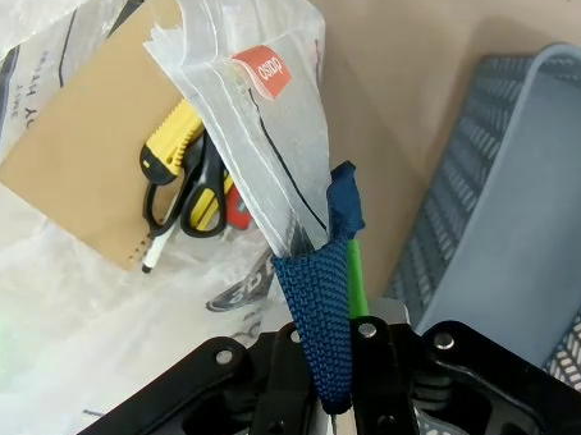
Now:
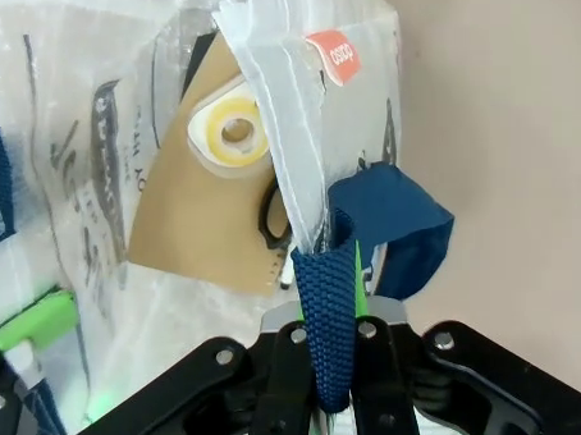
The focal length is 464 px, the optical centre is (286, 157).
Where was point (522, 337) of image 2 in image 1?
hidden
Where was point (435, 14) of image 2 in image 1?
[377, 28]
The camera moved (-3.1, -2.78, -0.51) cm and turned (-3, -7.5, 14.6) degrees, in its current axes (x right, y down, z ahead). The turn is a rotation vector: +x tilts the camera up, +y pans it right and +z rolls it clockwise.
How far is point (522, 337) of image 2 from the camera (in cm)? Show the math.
In image 1: hidden, so can't triangulate
Depth by eye: about 42.5 cm
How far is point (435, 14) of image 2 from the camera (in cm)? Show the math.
In image 1: (377, 28)
Lens distortion: too large to triangulate
Depth by eye: about 34.0 cm
